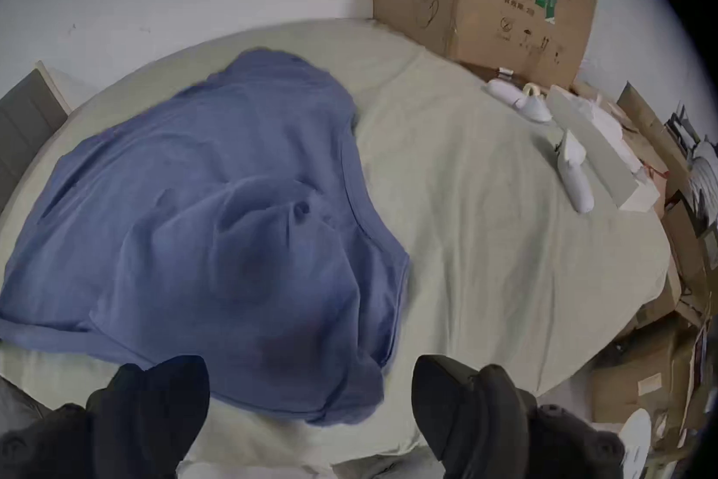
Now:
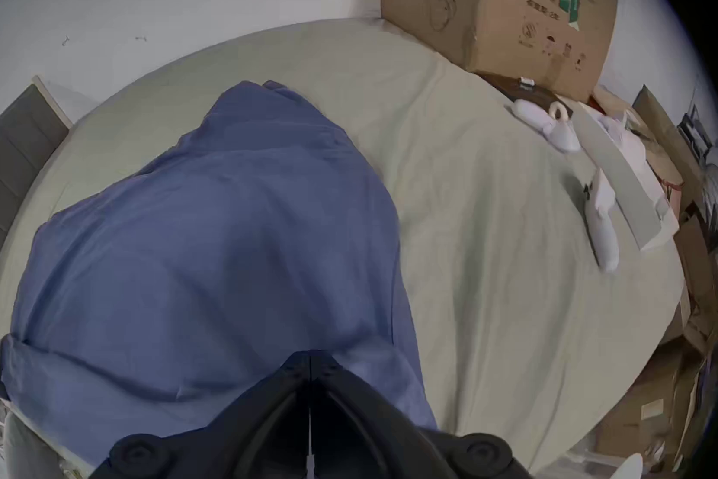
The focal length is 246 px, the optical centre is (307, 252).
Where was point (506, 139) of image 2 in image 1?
[478, 107]
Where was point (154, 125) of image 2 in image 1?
[159, 98]
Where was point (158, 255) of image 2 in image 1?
[160, 184]
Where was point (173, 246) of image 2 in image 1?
[175, 176]
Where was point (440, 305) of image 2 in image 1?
[418, 213]
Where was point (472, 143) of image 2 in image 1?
[445, 107]
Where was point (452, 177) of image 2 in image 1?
[426, 127]
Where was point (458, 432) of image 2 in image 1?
[452, 332]
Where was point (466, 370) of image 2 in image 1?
[450, 270]
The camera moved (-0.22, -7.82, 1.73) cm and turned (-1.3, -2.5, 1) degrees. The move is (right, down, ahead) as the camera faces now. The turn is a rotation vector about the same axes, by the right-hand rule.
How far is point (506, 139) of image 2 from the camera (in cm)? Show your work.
In image 1: (478, 107)
Lens distortion: too large to triangulate
Estimated depth ~ 24.0 cm
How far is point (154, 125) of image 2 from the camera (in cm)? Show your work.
In image 1: (159, 98)
Lens distortion: too large to triangulate
Estimated depth ~ 37.8 cm
